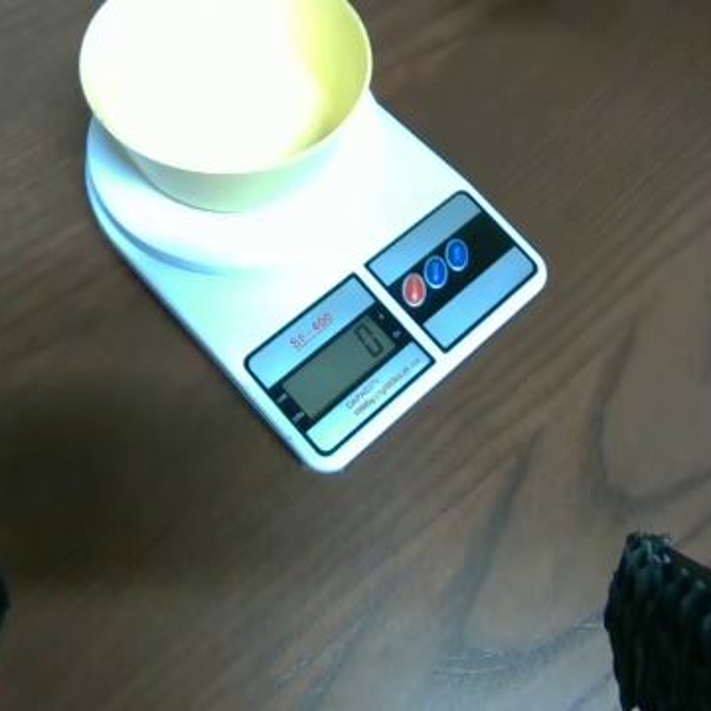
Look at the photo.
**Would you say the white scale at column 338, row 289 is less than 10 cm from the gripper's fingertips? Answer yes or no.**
No

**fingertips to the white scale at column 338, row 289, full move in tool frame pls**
1.2 cm right, 2.9 cm down and 20.4 cm forward

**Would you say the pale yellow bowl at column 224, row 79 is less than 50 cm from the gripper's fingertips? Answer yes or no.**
Yes

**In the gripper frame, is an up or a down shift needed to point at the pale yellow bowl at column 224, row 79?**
Up

